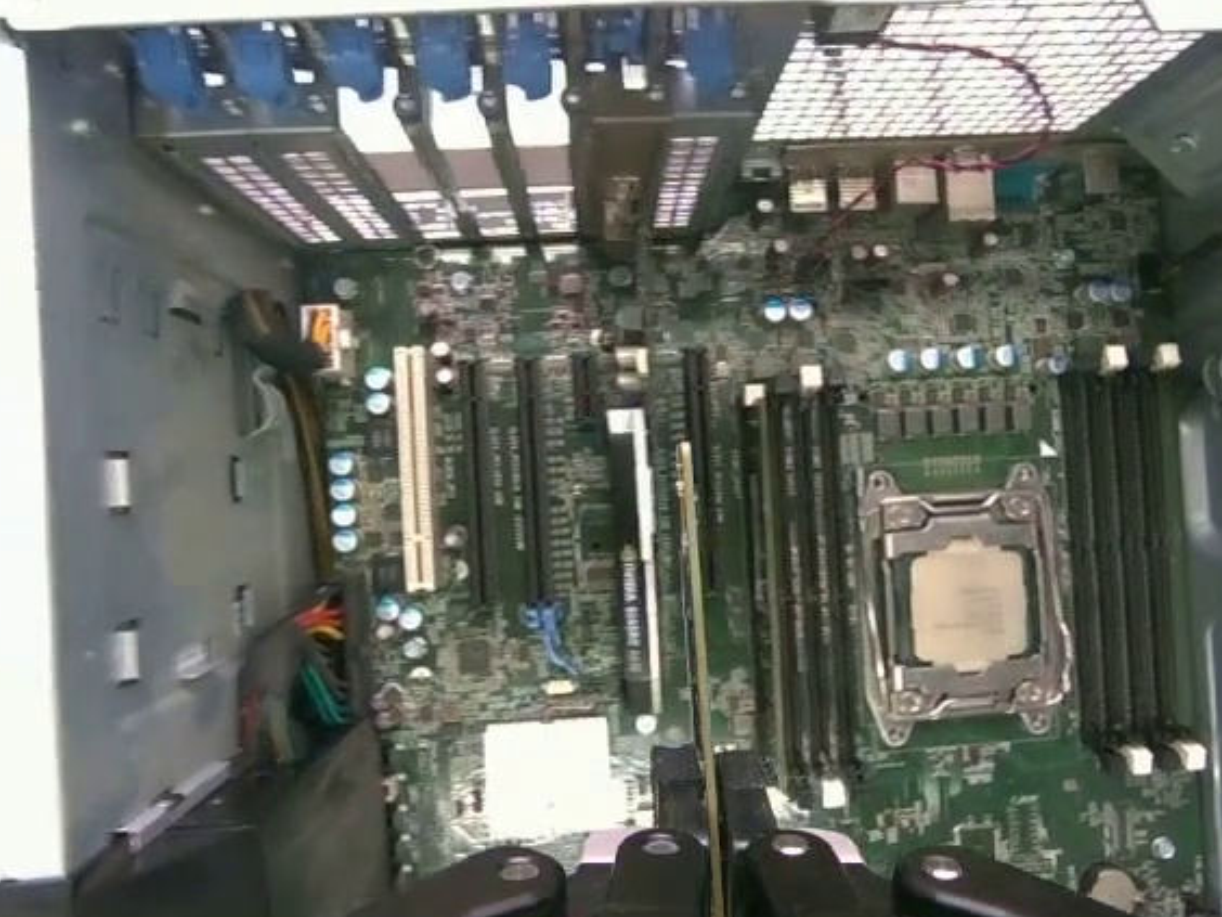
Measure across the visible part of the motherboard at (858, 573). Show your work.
Actual span ≈ 30.3 cm
Endpoints: (376, 629), (1179, 536)
Span in pixels = √((1179 - 376)² + (629 - 536)²) = 808 px
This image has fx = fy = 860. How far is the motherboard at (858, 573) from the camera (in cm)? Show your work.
Distance from the camera = focal length · actual span / span in pixels = 860 · 30.3 / 808 = 32.2 cm
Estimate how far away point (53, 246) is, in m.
0.17
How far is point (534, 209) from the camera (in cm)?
28.2
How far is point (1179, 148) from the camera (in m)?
0.26
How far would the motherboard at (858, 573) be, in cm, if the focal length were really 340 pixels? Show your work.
Distance from the camera = focal length · actual span / span in pixels = 340 · 30.3 / 808 = 12.8 cm
